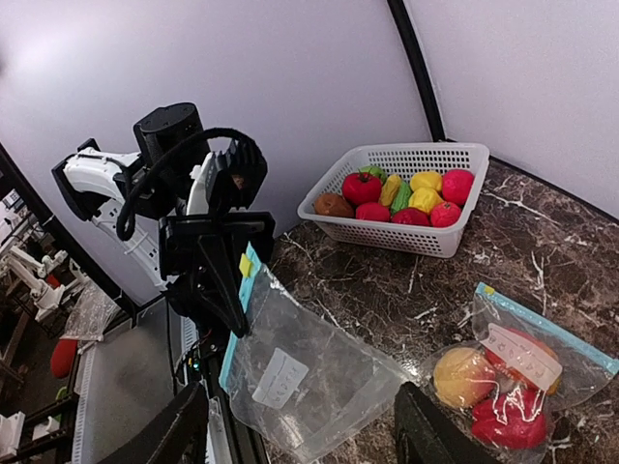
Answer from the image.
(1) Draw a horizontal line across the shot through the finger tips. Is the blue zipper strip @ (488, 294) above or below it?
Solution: The blue zipper strip @ (488, 294) appears above the finger tips in the shot.
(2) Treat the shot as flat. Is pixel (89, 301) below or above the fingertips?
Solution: In the shot, pixel (89, 301) is above the fingertips.
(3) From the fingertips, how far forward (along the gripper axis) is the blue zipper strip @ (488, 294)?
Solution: I'd say 25.9 centimetres.
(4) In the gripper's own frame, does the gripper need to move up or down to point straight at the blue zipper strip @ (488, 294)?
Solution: You'd move down.
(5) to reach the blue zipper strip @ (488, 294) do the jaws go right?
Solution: Yes.
